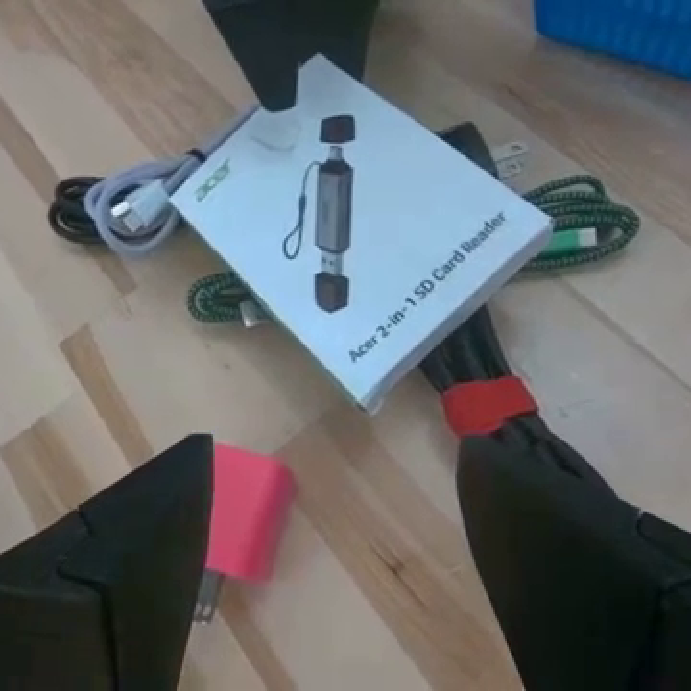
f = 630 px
For this image, determine the depth of the pink charger.
A) 196 millimetres B) 324 millimetres C) 534 millimetres D) 119 millimetres
A)
Width across the white Acer card-reader box, please.
A) 166 millimetres B) 325 millimetres C) 85 millimetres D) 43 millimetres
C)
